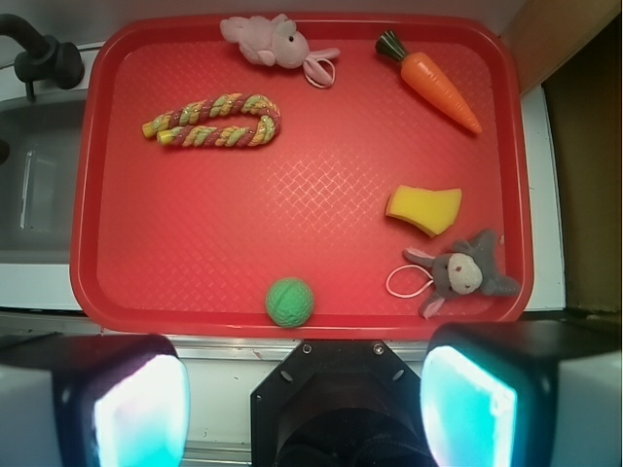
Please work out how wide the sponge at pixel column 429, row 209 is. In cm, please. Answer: It measures about 3.8cm.
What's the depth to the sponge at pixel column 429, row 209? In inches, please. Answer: The camera is 11.4in from the sponge at pixel column 429, row 209.
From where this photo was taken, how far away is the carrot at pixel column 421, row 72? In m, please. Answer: The carrot at pixel column 421, row 72 sits about 0.312m away.
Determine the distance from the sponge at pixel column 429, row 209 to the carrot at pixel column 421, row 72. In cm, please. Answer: That's roughly 14.2cm.
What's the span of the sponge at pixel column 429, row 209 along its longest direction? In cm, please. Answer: It's 6.3cm long.
